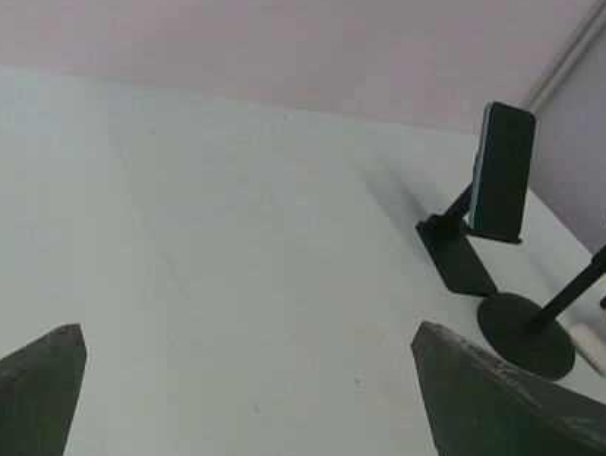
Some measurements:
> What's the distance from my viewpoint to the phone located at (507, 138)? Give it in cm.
Looks like 63.1 cm.
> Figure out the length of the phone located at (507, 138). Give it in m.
Around 0.148 m long.
